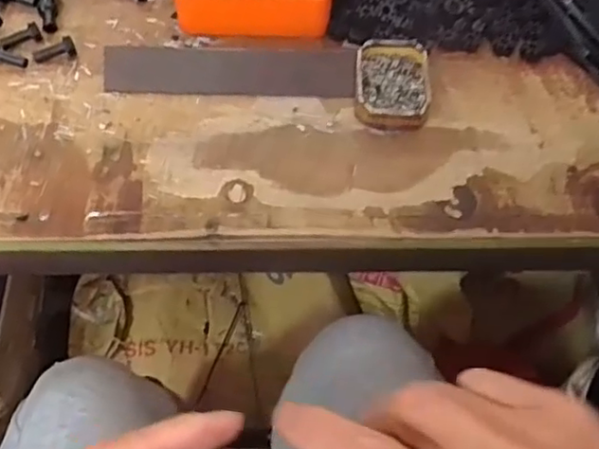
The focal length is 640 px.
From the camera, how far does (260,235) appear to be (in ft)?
1.556

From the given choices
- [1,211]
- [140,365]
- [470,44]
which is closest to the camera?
[1,211]

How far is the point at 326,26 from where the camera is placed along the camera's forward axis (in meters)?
0.590

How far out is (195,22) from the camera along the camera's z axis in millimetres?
593

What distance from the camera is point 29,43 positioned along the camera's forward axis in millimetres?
575

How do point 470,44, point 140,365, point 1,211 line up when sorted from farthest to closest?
1. point 140,365
2. point 470,44
3. point 1,211

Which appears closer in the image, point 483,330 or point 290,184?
point 290,184

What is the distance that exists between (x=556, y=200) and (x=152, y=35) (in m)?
0.382

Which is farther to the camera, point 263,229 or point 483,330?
point 483,330

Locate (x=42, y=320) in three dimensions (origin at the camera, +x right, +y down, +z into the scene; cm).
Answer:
(-46.7, 17.5, 114.0)

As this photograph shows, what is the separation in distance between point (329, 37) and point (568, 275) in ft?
2.567

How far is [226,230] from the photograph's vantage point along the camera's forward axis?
0.472 m

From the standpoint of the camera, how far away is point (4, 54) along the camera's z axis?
0.564m

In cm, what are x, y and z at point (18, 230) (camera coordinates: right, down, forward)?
(-20.9, 0.5, 46.5)

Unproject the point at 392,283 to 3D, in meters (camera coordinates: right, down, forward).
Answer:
(0.148, 0.094, 1.022)

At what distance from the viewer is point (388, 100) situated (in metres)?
0.540

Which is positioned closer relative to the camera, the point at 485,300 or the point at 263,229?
the point at 263,229

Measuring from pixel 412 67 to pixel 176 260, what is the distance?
262 mm

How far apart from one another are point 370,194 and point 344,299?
694mm

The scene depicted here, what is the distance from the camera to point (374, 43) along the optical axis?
1.840 feet

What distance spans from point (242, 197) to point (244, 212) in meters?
0.015

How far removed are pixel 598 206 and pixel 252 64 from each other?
11.63 inches

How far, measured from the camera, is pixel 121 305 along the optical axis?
117.5cm
